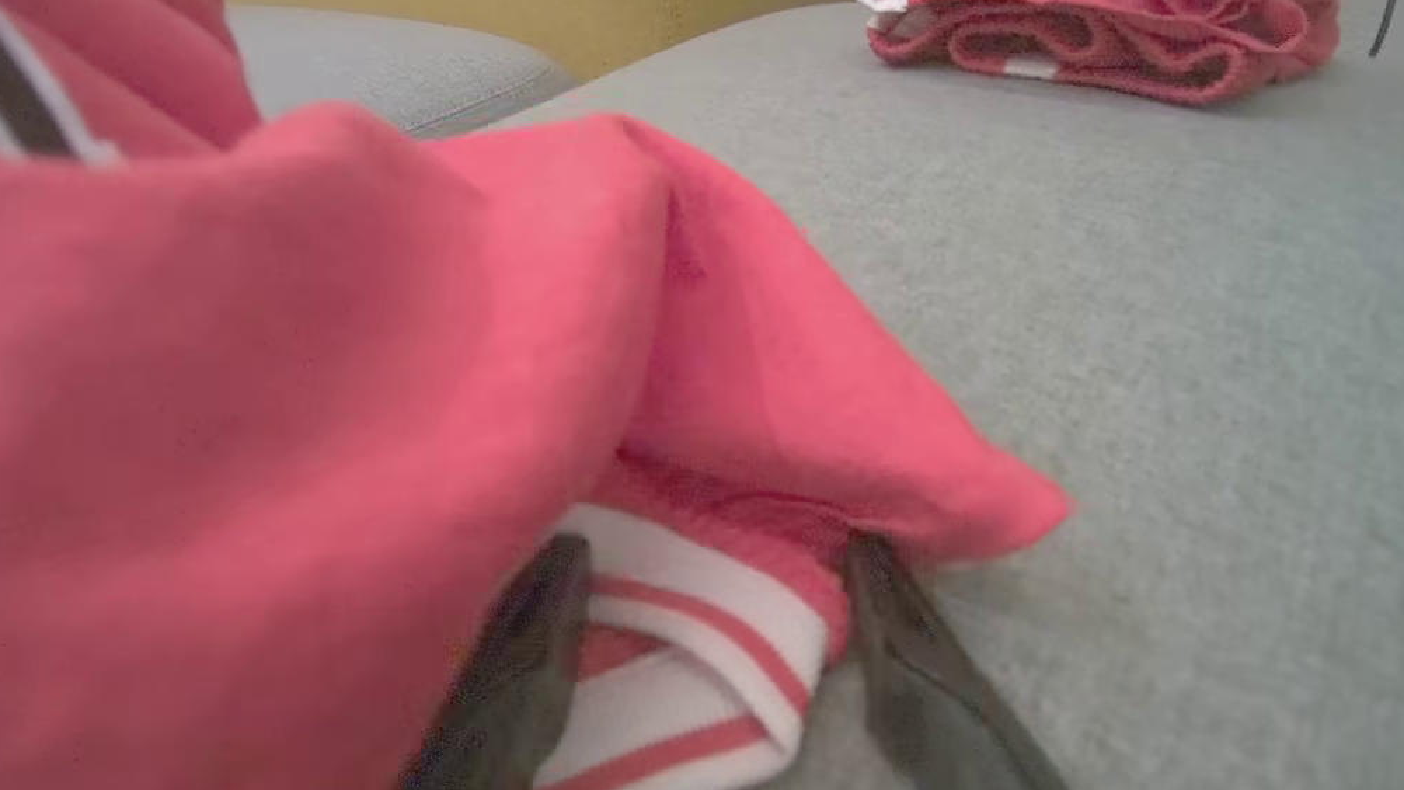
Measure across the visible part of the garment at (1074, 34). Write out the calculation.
Actual size ≈ 17.1 cm
Opposite edges: (868, 34), (1338, 34)
Size in the image = 1338 - 868 = 470 px
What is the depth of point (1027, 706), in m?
0.08
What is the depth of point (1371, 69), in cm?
25.8
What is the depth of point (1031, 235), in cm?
15.3
